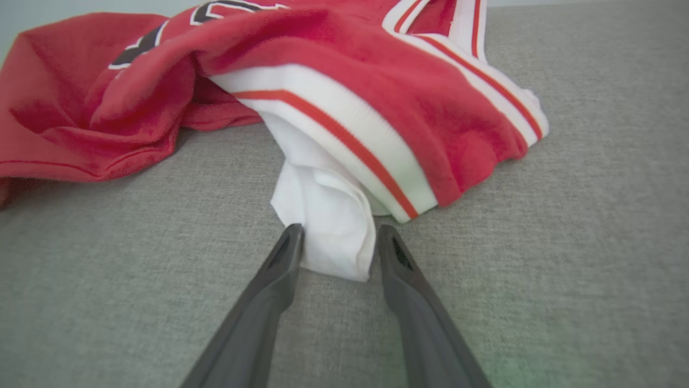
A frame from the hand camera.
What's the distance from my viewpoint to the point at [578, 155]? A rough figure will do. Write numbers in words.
Eleven centimetres

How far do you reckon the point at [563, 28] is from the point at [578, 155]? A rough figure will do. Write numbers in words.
Twelve centimetres

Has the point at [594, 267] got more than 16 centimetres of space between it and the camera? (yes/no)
No

